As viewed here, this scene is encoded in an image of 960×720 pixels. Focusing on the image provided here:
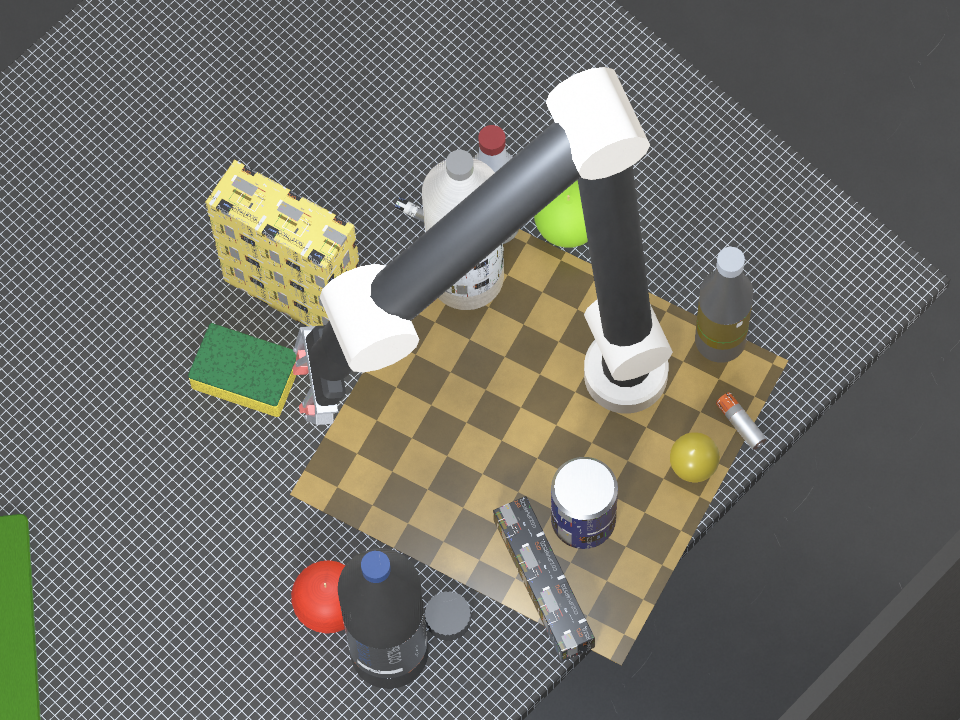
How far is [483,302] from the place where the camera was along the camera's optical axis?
12.376ft

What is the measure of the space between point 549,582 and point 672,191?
1.707 ft

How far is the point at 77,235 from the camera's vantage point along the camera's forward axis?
3828mm

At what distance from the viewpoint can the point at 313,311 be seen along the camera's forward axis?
12.190ft

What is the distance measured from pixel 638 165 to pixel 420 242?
2.486 ft

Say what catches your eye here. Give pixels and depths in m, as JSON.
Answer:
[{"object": "box", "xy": [544, 579], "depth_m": 3.617}, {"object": "battery", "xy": [741, 421], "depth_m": 3.701}]

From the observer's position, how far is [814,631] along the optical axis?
445.1cm

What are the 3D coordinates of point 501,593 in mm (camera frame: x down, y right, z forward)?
(263, 24, 3652)

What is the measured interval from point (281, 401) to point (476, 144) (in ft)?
1.325

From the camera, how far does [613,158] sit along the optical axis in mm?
3074

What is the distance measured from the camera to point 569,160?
3.076m

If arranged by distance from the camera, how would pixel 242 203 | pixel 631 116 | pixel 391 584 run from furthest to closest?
pixel 242 203 > pixel 391 584 > pixel 631 116

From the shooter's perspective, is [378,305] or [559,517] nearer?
[378,305]

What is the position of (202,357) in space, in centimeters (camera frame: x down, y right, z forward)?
(-0.3, -31.9, 372.3)

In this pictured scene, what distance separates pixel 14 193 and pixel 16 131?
0.268ft

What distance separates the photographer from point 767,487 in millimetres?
4530

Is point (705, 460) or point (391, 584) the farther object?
point (705, 460)

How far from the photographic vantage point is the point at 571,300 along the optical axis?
12.411ft
